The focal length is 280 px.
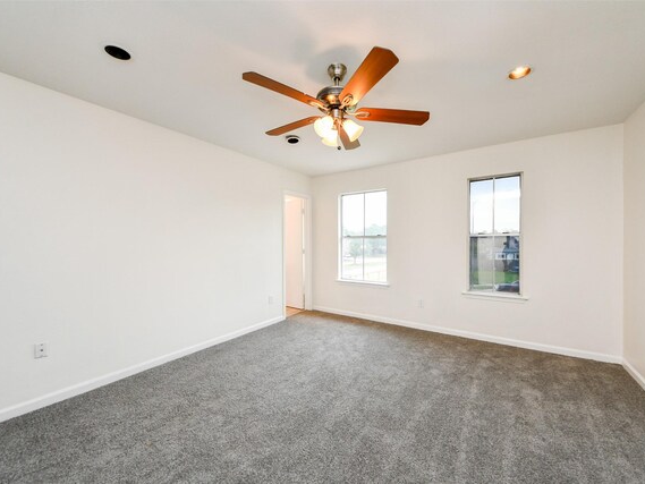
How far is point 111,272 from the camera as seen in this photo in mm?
2750

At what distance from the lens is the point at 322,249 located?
5183 millimetres

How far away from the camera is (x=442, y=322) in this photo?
395 cm

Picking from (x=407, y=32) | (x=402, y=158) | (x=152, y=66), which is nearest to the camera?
(x=407, y=32)

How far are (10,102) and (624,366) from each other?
5960 millimetres

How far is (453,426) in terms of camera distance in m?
1.95

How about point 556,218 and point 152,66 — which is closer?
point 152,66

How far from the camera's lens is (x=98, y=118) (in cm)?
266

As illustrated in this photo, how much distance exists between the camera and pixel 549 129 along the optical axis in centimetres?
301

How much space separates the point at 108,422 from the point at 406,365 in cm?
258

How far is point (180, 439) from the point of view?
192 cm

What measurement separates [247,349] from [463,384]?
238 centimetres

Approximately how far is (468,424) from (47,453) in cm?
276

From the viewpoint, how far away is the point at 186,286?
337 centimetres

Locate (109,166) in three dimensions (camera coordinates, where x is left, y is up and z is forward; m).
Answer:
(1.99, 0.71, 2.74)

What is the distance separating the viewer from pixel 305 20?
5.23ft

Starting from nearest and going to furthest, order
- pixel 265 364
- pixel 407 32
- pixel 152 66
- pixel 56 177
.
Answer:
1. pixel 407 32
2. pixel 152 66
3. pixel 56 177
4. pixel 265 364

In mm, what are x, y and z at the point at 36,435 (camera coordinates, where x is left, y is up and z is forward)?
(1931, -1317, 1996)

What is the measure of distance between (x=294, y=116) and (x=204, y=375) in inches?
106

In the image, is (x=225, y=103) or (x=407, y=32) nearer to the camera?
(x=407, y=32)

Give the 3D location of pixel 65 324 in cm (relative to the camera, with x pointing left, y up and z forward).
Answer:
(216, -70, 247)

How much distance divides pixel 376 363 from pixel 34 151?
3.58 metres

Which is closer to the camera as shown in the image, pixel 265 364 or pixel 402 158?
pixel 265 364
